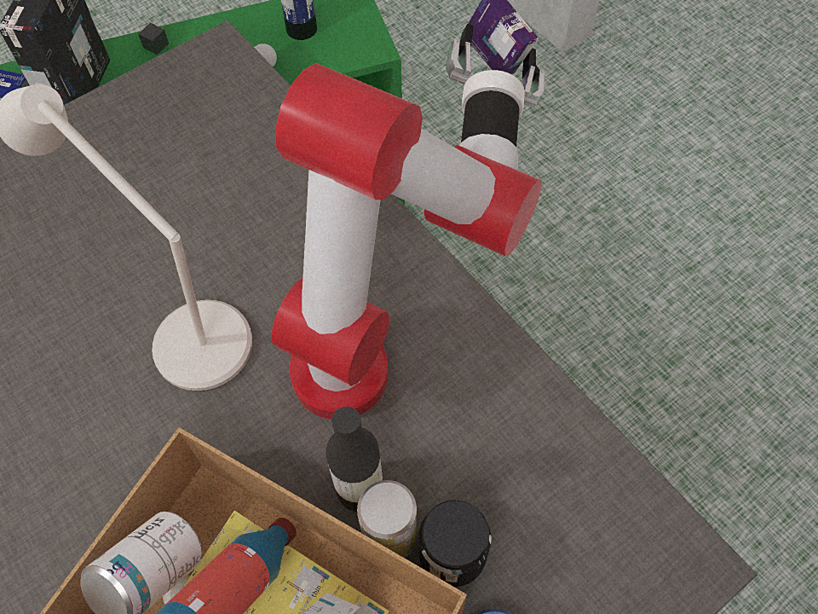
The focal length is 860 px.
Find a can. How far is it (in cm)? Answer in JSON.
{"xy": [388, 516], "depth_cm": 94.5}
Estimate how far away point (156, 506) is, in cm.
103.3
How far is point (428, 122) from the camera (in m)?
2.444
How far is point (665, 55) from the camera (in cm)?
256.1
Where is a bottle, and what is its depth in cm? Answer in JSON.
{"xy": [235, 574], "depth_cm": 88.5}
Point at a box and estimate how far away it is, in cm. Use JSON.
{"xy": [501, 35], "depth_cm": 113.0}
